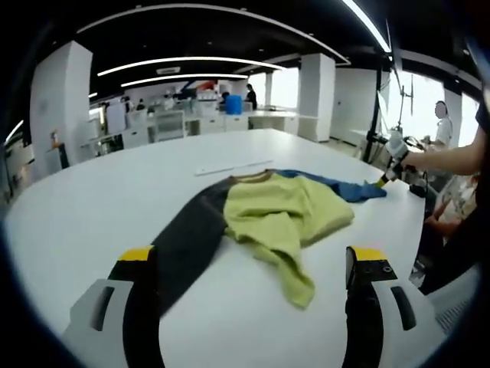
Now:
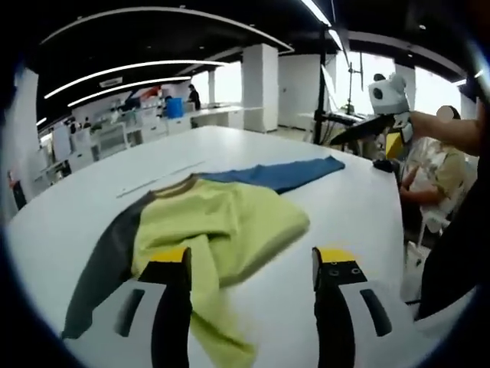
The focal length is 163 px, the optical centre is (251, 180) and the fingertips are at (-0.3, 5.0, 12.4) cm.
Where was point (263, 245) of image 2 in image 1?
[325, 225]
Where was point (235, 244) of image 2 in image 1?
[308, 220]
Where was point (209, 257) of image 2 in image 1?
[292, 226]
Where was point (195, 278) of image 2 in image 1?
[284, 236]
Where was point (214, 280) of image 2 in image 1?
[297, 239]
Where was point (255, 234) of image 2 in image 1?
[320, 217]
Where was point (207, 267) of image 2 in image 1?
[293, 231]
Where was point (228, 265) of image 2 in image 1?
[303, 232]
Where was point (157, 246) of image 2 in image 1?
[245, 216]
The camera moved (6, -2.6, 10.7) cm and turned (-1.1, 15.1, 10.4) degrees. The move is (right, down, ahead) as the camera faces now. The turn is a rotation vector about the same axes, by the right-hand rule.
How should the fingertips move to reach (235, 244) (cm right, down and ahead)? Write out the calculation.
Match in image 1: (308, 220)
Lens distortion: small
Without the rotation = (308, 220) rotated by (1.1, -15.1, -10.4) degrees = (268, 208)
Parallax in y = 208 - 244 = -36 px
Pixels from centre = 208 - 180 = 28 px
Depth = (focal length · move down - pixels from centre · move ahead) / parallax = (163 · (-2.6) - 28 · 10.7) / (-36) = (-423.8 - 299.6) / (-36) = -723.4 / (-36) = 20.1 cm
Right of the camera ≈ -2.1 cm
Down from the camera ≈ 8.3 cm
Offset = (right, down, depth) - fingertips = (-2.1, 8.3, 20.1) - (-0.3, 5.0, 12.4) = (-1.8, 3.3, 7.7) cm
Would closing now pinch that exact spot? no
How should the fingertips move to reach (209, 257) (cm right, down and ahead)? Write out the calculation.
Match in image 1: (292, 226)
Lens distortion: too large to triangulate
Estimated depth ≈ 16.9 cm
Right of the camera ≈ -4.9 cm
Down from the camera ≈ 8.9 cm
Offset = (right, down, depth) - fingertips = (-4.9, 8.9, 16.9) - (-0.3, 5.0, 12.4) = (-4.6, 3.9, 4.5) cm
Would closing now pinch that exact spot? no
